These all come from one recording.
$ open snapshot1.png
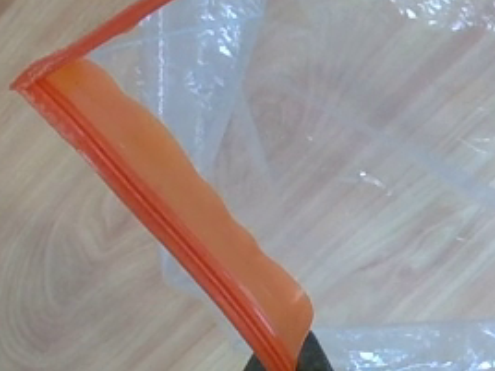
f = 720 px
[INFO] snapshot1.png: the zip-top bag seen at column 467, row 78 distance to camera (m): 0.295
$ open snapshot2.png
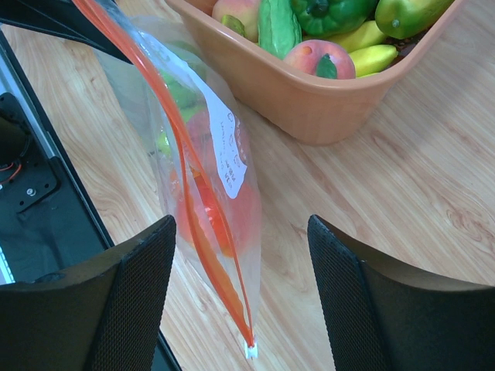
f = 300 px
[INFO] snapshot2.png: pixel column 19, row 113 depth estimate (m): 0.460
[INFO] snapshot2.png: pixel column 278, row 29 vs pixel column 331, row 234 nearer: pixel column 331, row 234
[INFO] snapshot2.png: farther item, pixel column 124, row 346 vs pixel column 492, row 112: pixel column 492, row 112
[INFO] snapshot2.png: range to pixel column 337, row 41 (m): 0.336
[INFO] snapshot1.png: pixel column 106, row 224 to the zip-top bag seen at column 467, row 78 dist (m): 0.158
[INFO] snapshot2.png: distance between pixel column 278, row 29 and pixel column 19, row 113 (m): 0.417
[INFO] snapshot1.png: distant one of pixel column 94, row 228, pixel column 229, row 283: pixel column 94, row 228
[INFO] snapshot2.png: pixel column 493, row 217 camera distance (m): 0.343
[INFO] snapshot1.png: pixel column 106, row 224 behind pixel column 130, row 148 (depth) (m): 0.179
